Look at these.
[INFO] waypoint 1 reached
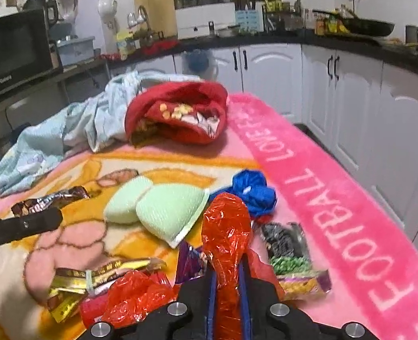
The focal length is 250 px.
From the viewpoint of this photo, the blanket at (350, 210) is 27.2 centimetres away.
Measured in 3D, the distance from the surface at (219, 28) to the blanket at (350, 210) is 199.4 centimetres.
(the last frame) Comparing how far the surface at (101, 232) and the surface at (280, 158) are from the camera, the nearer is the surface at (101, 232).
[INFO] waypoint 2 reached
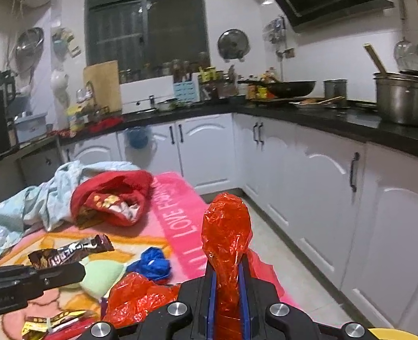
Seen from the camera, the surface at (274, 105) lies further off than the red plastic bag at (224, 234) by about 110.8 centimetres.
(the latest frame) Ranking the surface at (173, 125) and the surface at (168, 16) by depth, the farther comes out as the surface at (168, 16).
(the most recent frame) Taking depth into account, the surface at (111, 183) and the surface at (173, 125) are 116.9 centimetres apart.
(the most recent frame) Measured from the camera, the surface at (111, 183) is 57.7 centimetres away.
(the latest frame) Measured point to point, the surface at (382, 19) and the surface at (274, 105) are 79.6 centimetres apart.
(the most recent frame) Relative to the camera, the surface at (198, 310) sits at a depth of 7.6 centimetres.
